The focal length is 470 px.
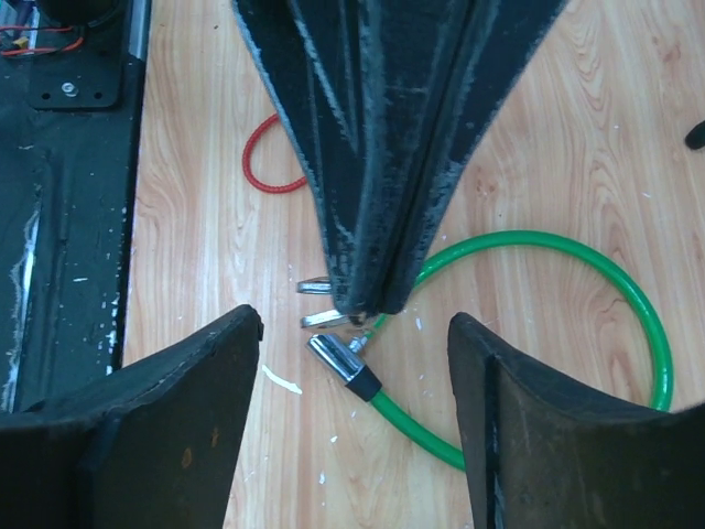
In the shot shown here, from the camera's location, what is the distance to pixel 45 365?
337 millimetres

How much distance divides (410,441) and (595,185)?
251 mm

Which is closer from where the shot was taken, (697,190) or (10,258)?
(10,258)

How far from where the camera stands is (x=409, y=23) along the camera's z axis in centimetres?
6.5

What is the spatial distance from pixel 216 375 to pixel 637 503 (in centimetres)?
8.4

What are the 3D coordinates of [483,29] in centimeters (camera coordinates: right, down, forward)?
(1.9, -3.5, 6.9)

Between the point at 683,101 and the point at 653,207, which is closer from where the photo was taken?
the point at 653,207

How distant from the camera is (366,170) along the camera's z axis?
0.269ft

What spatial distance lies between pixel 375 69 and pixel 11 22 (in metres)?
0.478

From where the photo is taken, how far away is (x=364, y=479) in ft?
1.051

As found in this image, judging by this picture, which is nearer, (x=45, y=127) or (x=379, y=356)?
(x=379, y=356)

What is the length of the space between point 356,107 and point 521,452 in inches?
2.48

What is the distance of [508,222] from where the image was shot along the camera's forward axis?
369 millimetres

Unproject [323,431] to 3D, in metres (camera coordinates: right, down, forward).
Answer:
(-0.020, 0.115, 0.328)

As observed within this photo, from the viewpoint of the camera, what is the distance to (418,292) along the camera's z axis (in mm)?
354

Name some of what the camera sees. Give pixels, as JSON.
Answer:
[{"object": "green cable lock", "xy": [614, 277]}]

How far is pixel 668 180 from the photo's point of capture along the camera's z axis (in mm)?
381

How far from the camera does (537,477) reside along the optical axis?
2.52 inches
